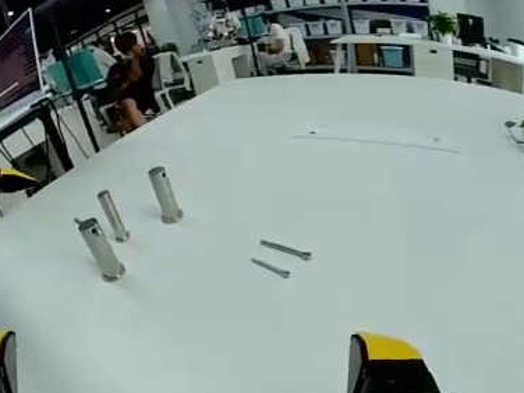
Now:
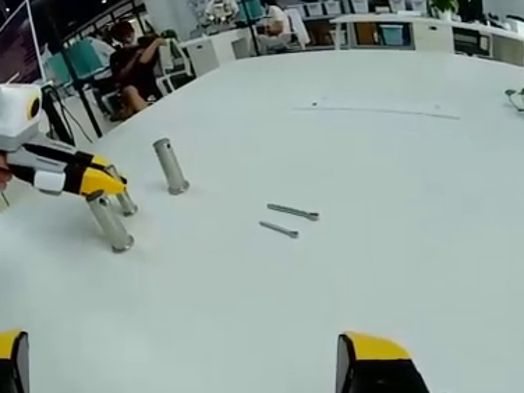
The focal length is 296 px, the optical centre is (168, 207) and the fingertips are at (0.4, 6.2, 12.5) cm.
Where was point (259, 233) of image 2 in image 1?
[251, 270]
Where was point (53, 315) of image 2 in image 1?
[46, 334]
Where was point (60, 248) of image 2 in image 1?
[52, 270]
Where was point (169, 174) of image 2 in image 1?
[163, 203]
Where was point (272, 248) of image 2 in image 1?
[264, 286]
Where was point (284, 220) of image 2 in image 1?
[277, 258]
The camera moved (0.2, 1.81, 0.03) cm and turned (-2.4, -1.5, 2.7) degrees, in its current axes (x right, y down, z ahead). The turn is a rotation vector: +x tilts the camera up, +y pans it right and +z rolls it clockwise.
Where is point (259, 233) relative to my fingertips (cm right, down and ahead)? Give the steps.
Same point in image 1: (251, 270)
Lens distortion: too large to triangulate
Estimated depth ≈ 24.7 cm
Right of the camera ≈ 7.9 cm
Down from the camera ≈ 2.3 cm
Offset = (right, down, depth) - fingertips = (7.9, 2.3, 24.7) - (0.4, 6.2, 12.5) = (7.5, -3.9, 12.2) cm
Is that point where the fingertips would close? no
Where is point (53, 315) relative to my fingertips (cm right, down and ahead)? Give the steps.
Same point in image 1: (46, 334)
Lens distortion: too large to triangulate
Estimated depth ≈ 25.0 cm
Right of the camera ≈ -10.8 cm
Down from the camera ≈ 10.2 cm
Offset = (right, down, depth) - fingertips = (-10.8, 10.2, 25.0) - (0.4, 6.2, 12.5) = (-11.2, 4.0, 12.5) cm
Is that point where the fingertips would close? no
